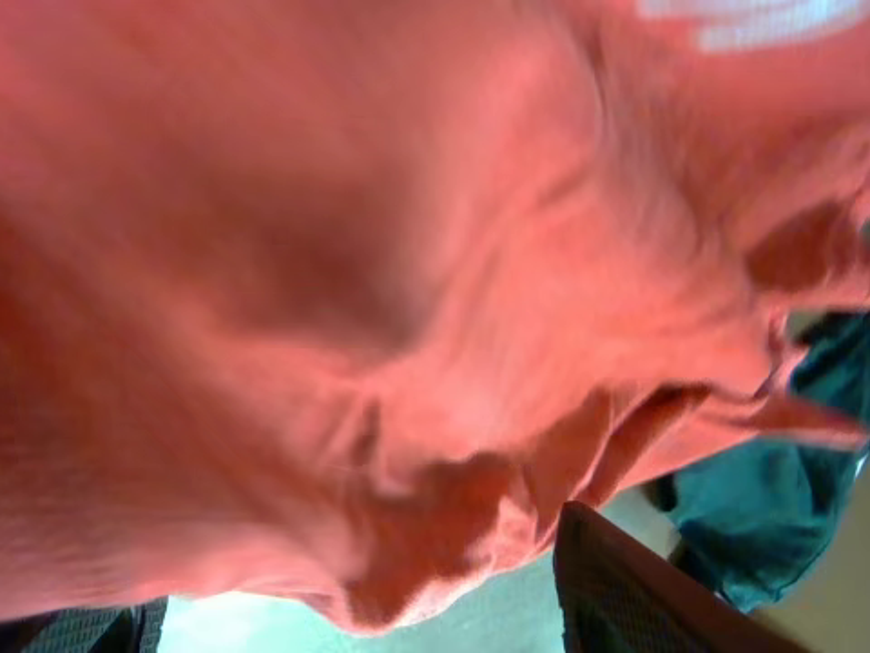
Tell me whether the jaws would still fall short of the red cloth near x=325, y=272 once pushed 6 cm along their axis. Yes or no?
No
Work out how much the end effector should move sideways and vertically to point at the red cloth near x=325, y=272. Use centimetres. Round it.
Left 1 cm, up 4 cm
